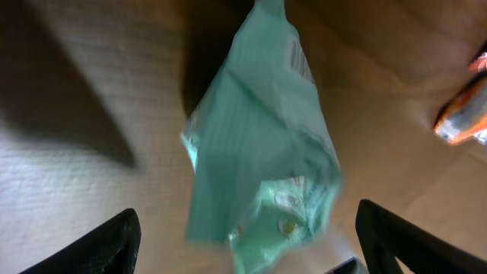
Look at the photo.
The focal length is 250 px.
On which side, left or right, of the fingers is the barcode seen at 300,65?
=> Right
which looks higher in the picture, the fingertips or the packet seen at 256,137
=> The packet seen at 256,137
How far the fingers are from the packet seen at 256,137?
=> 4.0 cm
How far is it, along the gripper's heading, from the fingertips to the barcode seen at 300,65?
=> 1.4 cm
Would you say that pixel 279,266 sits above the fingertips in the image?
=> No
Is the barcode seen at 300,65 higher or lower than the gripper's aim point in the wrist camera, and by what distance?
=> Up 5.8 cm
